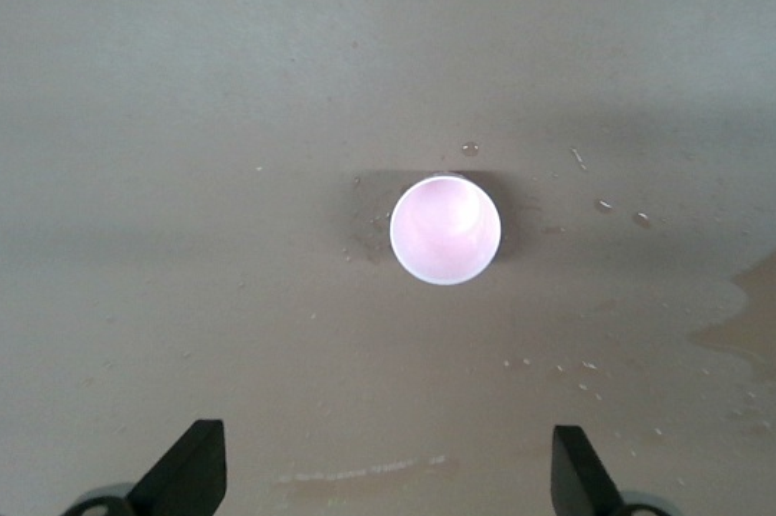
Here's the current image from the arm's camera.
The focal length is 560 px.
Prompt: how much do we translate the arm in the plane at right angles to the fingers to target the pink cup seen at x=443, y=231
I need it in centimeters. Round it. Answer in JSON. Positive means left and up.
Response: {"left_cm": -2, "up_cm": 5}

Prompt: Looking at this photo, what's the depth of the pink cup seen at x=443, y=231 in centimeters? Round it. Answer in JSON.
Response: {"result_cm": 44}

